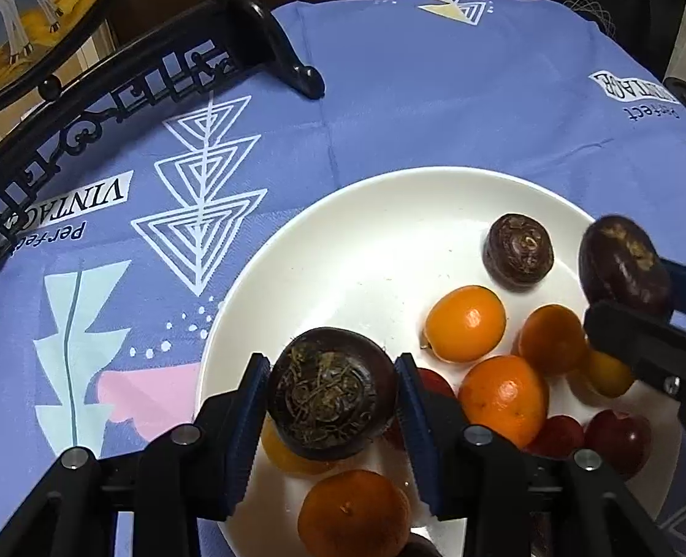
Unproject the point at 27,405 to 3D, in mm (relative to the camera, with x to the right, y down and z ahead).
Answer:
(-228, 94, 190)

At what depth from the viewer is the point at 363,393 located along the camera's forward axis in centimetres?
10.1

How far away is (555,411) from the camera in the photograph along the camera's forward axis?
16.9 centimetres

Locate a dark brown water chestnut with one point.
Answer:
[331,395]

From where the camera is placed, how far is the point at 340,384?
0.331 feet

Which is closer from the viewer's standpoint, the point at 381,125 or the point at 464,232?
the point at 464,232

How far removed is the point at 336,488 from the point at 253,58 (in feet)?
1.141

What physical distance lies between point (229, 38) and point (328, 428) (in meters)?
0.322

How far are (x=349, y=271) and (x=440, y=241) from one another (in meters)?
0.056

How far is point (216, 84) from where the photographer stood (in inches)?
11.88

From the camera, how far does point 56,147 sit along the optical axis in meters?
0.228

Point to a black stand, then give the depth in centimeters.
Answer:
[101, 112], 24.1 centimeters

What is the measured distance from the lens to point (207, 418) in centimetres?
8.5

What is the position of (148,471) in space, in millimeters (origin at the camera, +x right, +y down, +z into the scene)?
(-39, 40, 62)

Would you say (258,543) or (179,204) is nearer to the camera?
(258,543)

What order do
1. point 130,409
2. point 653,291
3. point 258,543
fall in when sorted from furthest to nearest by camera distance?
point 130,409, point 258,543, point 653,291

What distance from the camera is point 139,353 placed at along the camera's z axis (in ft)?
0.668

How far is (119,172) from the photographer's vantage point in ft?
0.911

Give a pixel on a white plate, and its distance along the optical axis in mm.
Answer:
[372,235], 209 mm

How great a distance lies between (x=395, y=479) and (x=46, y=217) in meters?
0.352
